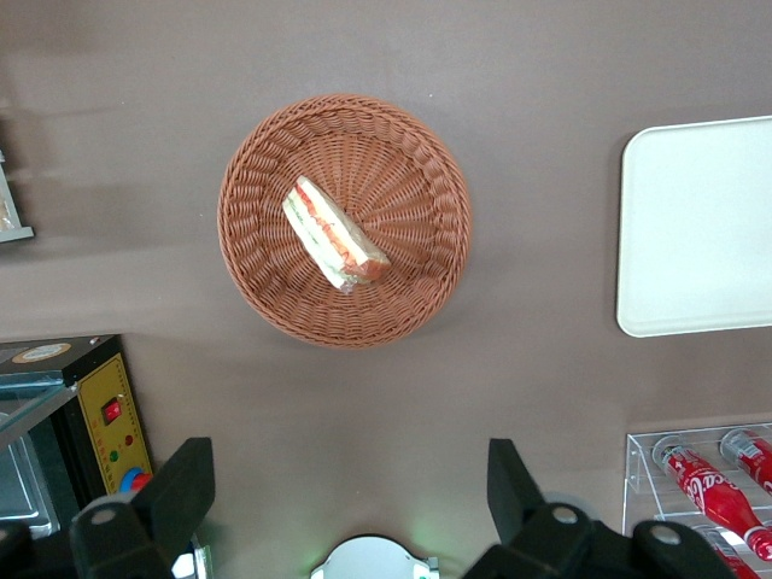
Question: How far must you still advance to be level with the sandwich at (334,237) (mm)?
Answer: 349mm

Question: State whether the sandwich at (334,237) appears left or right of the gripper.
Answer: Left

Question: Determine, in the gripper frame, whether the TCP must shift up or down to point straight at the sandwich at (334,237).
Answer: Up

